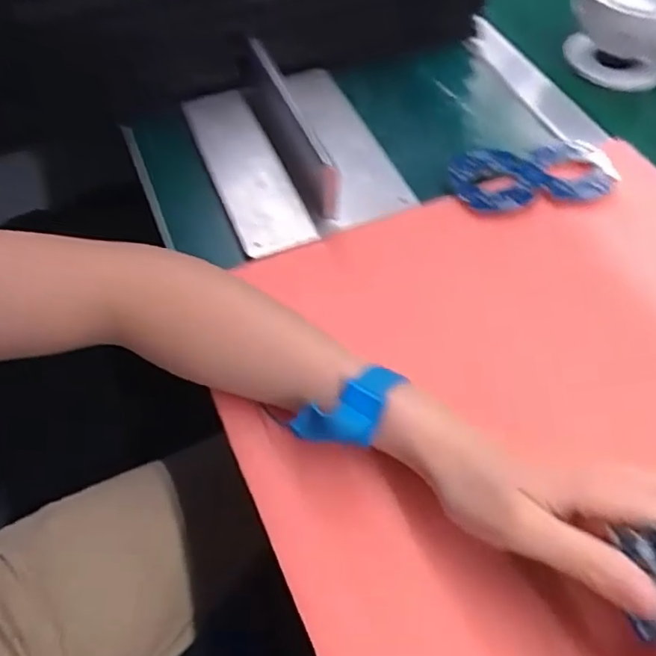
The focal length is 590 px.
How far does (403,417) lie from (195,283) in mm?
148

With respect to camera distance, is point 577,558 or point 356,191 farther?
point 356,191

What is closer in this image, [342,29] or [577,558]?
[577,558]

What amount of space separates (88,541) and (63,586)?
1.59 inches

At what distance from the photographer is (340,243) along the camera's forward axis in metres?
0.43

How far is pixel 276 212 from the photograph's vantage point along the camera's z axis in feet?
1.51

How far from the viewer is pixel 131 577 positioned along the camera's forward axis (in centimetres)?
53.2

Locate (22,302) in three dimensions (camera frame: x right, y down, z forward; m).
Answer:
(-0.169, -0.014, 0.325)

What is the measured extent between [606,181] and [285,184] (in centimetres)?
25.3

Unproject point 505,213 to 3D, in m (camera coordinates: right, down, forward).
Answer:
(0.135, -0.087, 0.447)

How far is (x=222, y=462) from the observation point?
0.60 metres

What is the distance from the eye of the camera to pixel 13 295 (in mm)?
322

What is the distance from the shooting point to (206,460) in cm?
61.5

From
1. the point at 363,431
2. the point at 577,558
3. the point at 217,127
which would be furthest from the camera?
the point at 217,127

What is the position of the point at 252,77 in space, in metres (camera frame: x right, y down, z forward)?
(-0.069, -0.228, 0.534)

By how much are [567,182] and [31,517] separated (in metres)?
0.55

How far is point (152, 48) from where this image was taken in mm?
468

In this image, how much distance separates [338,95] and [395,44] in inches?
3.49

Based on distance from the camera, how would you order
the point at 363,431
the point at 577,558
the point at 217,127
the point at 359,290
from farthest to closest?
1. the point at 217,127
2. the point at 359,290
3. the point at 363,431
4. the point at 577,558

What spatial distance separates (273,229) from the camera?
17.62 inches

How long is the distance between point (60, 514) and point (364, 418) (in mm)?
383

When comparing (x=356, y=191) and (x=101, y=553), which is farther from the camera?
(x=101, y=553)

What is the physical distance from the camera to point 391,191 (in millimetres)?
467
